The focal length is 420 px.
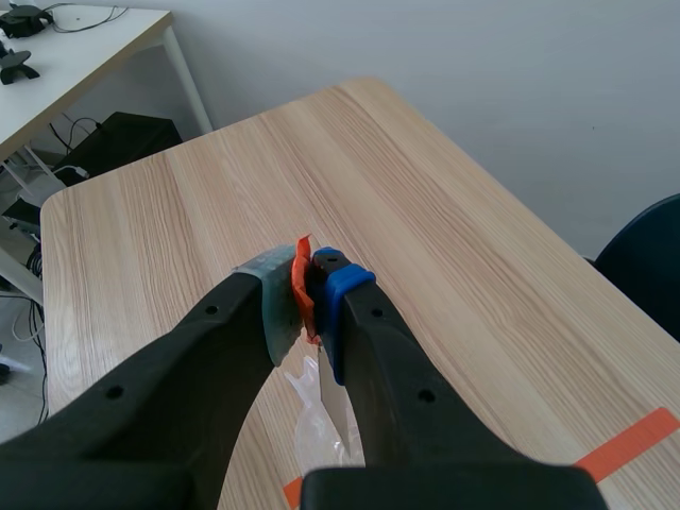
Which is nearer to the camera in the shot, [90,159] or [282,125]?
[282,125]

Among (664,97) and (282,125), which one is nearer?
(282,125)

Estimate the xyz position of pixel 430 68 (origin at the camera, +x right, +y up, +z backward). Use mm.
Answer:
(196, 429, -963)

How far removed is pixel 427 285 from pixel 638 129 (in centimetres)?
74.0

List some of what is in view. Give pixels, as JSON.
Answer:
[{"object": "plate", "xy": [338, 402]}]

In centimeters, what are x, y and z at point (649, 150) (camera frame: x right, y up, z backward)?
(67.8, 23.0, -91.8)

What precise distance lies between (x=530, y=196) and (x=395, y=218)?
74.2 cm

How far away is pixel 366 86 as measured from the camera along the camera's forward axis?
75.6 centimetres

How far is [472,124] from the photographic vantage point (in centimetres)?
104.0

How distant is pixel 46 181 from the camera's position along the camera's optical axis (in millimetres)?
1130

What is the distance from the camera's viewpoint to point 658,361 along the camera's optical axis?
1.336ft

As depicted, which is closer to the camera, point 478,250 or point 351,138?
point 478,250

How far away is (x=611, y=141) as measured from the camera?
93.8 cm

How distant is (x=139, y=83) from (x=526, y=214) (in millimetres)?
1176

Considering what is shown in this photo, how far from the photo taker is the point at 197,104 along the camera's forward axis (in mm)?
1240

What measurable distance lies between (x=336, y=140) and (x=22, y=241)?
1.11 meters

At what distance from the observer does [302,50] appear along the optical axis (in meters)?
1.03

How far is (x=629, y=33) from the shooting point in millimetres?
767
